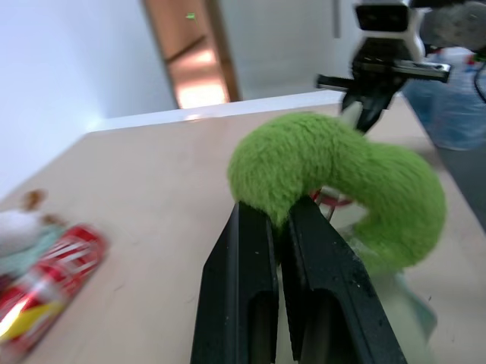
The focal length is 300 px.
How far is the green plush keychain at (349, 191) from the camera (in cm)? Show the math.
Real span ≈ 6.0 cm
Edges: (244, 138), (438, 237)
Span in the image = √((438 - 244)² + (237 - 138)²) = 218 px
Depth = focal length · real span / span in the image = 300 · 6.0 / 218 = 8.3 cm
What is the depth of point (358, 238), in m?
0.090
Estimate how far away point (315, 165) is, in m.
0.079
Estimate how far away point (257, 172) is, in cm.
7.7
